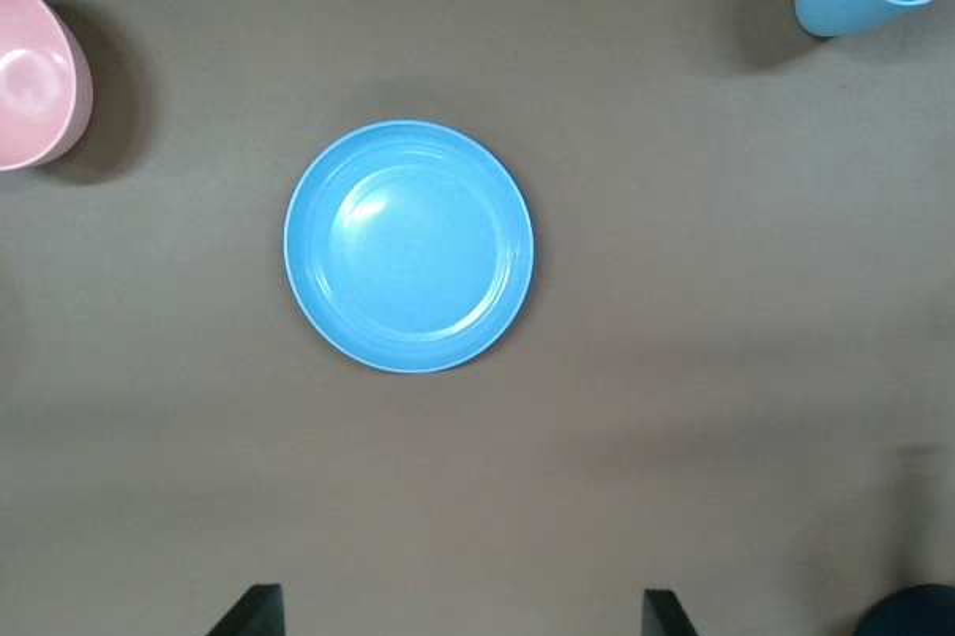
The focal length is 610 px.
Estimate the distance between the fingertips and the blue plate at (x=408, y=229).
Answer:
396 millimeters
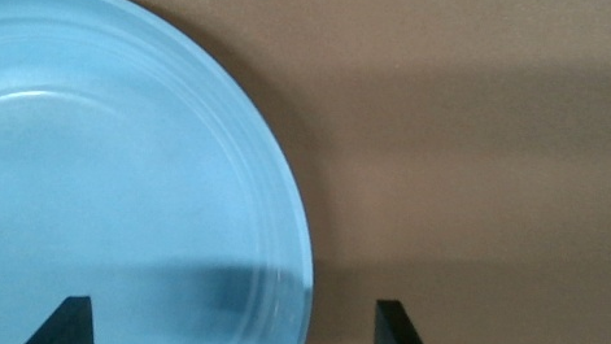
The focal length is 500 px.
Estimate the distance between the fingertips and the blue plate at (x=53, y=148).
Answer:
89 millimeters
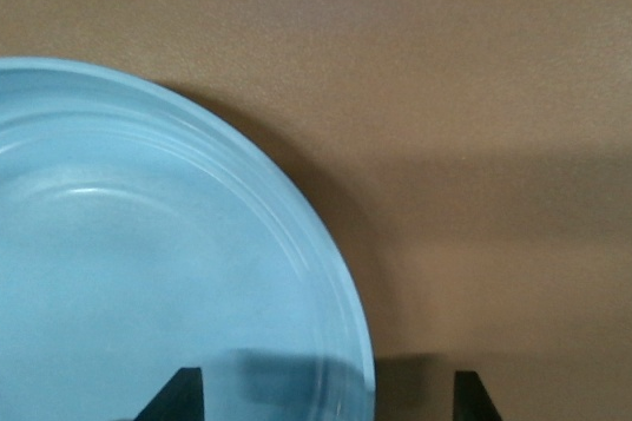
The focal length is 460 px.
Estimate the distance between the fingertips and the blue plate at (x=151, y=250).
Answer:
79 millimeters
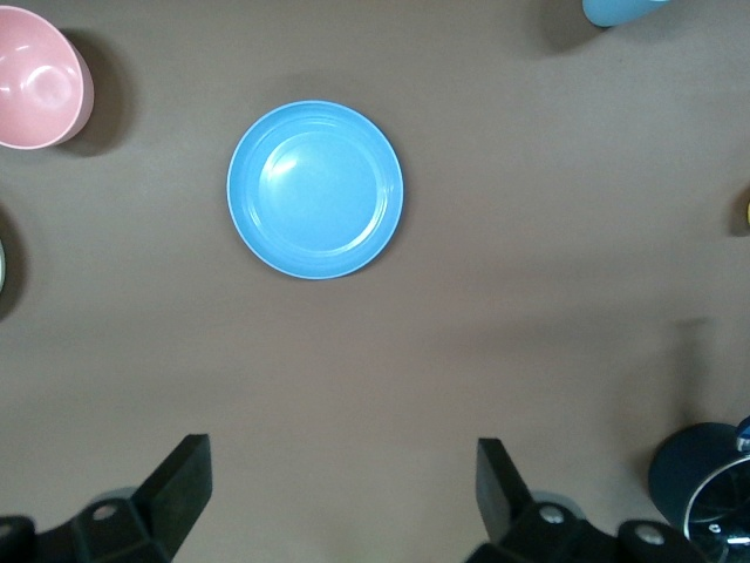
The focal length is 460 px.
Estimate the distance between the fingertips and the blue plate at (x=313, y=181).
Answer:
414 millimeters
